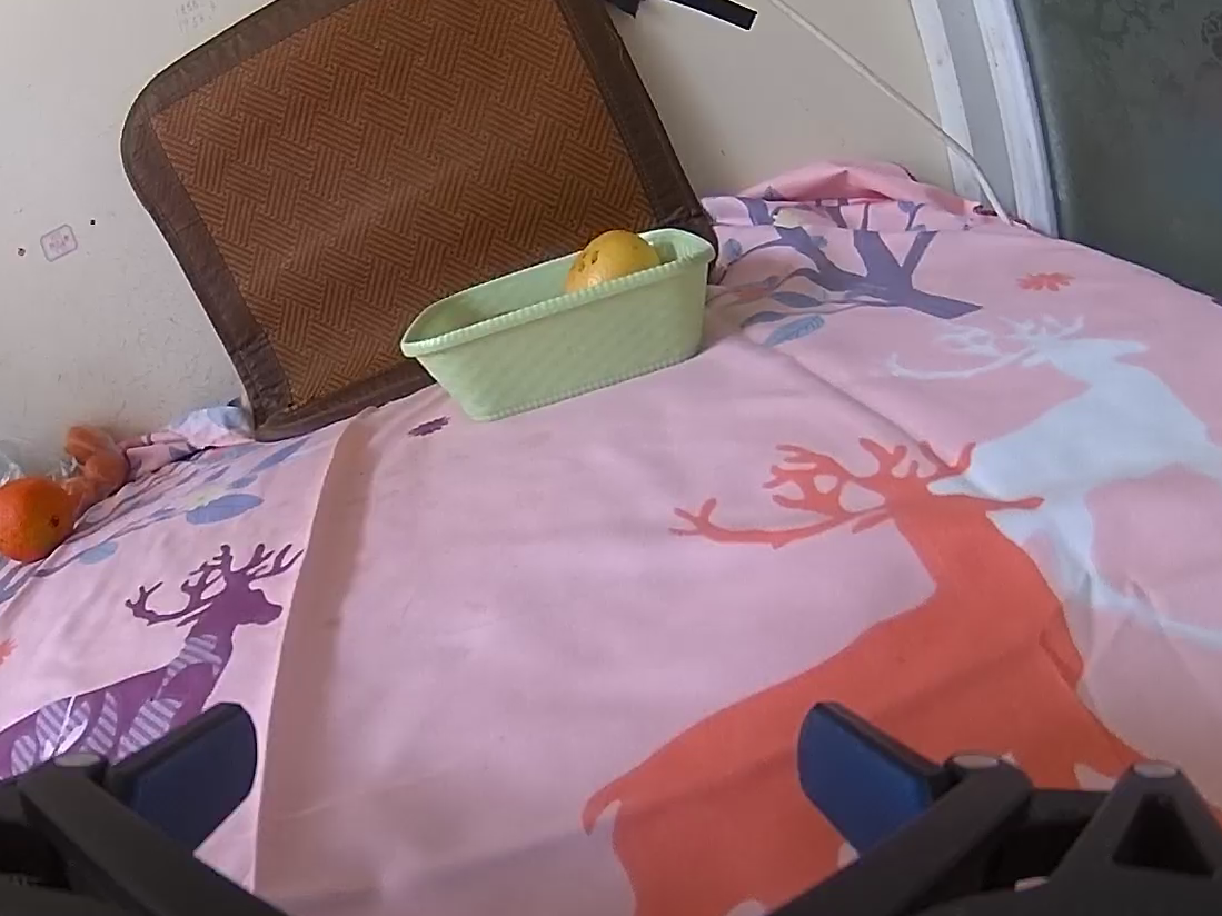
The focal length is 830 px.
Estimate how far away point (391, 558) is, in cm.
32.9
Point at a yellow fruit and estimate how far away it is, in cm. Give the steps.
Position in the image: (600, 254)
Edge pixels: (571, 268), (648, 243)
Size in the image = √((648 − 571)² + (268 − 243)²) = 81 px
True size ≈ 5.1 cm
Distance from the camera = focal length × true size / size in the image = 830 × 5.1 / 81 = 52.3 cm
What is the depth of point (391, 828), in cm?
20.4
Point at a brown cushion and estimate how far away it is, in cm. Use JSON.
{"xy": [440, 118], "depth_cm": 57.2}
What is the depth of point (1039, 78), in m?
0.463
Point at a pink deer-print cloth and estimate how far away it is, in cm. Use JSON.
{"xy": [965, 479], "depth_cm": 24.3}
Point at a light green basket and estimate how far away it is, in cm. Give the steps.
Position in the image: (508, 344)
Edge pixels: (427, 369), (705, 285)
Size in the image = √((705 − 427)² + (369 − 285)²) = 290 px
True size ≈ 14.8 cm
Distance from the camera = focal length × true size / size in the image = 830 × 14.8 / 290 = 42.4 cm
